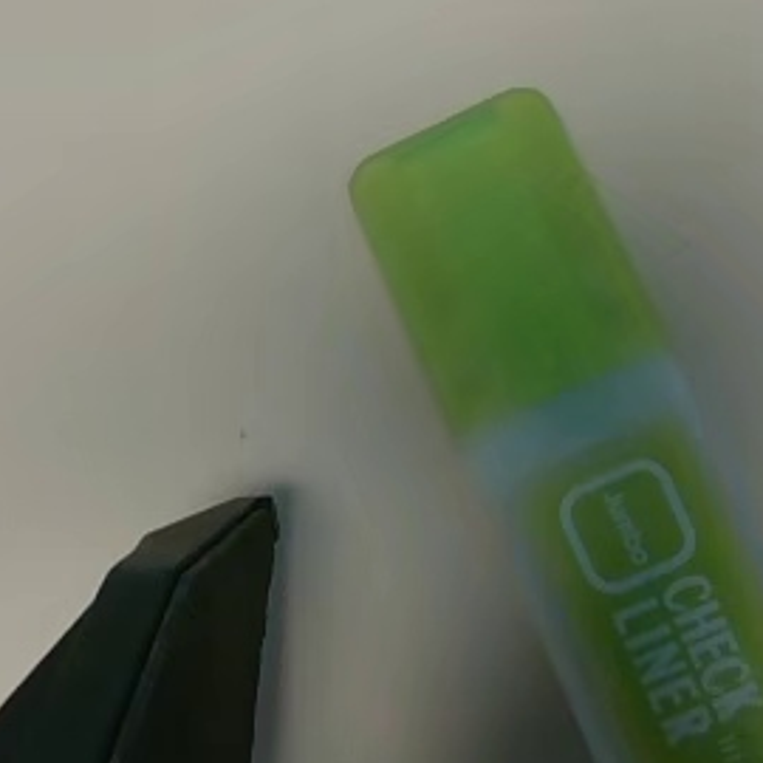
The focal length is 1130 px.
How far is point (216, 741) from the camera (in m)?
0.102
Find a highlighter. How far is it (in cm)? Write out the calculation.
Location: (699, 693)
Endpoints: (528, 607), (744, 510)
Span in pixels = sqrt((744 - 528)**2 + (607 - 510)**2) = 237 px
True span ~ 2.5 cm
Distance from the camera = focal length * true span / span in pixels = 1130 * 2.5 / 237 = 11.9 cm
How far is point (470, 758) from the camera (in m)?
0.121
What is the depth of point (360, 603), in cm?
12.4
